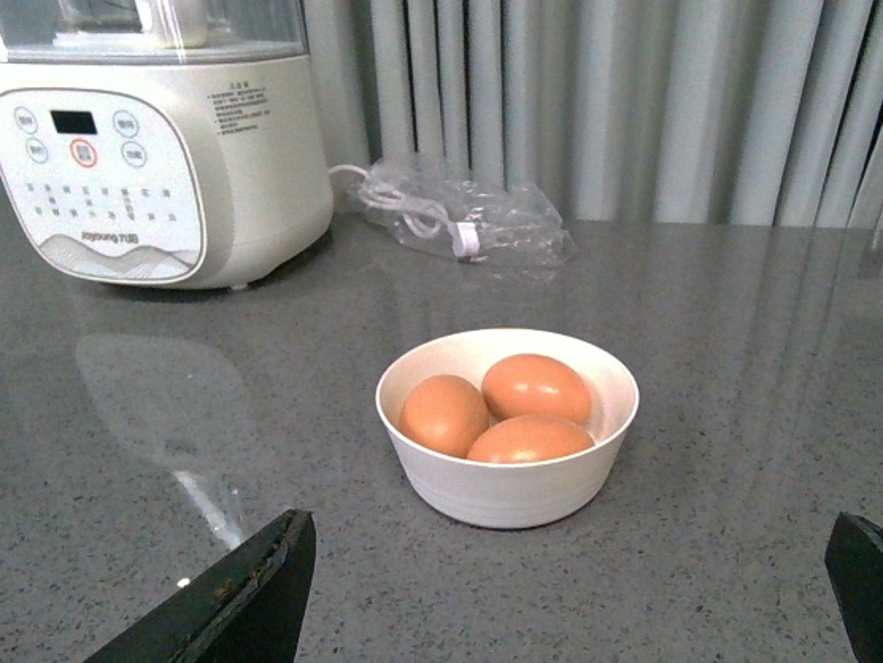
how far left-right is the white bowl at 502,496 relative to the hand
Answer in inches.
Answer: left 0.4 inches
Based on this wrist cam shot, is the white kitchen appliance at 164,162 left of where the TCP is now?
Answer: yes
Would a 30 inches advance of the TCP along its approach vector fall short of the white kitchen appliance at 164,162?
Answer: no
Approach-axis distance from fingertips to the white bowl at 502,496, please. Answer in inches.
Answer: 4.9 inches
